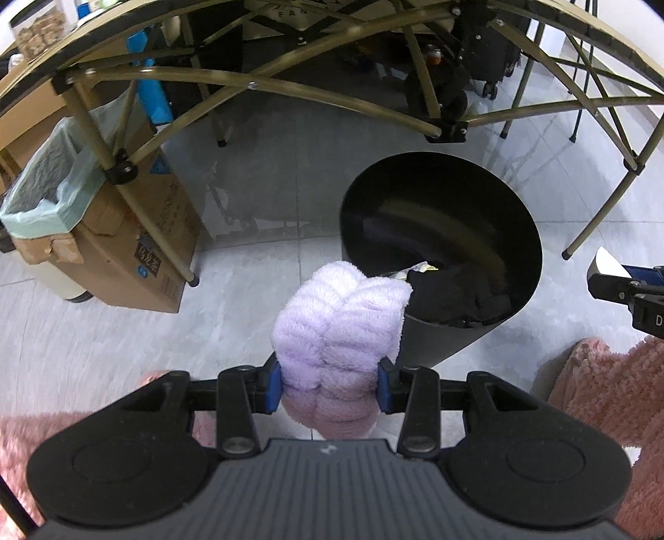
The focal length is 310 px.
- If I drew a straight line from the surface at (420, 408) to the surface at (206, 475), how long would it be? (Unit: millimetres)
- ~55 mm
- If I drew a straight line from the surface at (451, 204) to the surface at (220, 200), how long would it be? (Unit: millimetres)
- ~509 mm
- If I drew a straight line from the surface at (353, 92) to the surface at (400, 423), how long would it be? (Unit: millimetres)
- ~928 mm
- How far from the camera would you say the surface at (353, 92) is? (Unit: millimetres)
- ~866 mm
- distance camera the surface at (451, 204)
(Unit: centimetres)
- ~39.0 cm
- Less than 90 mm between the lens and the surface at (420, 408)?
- Yes
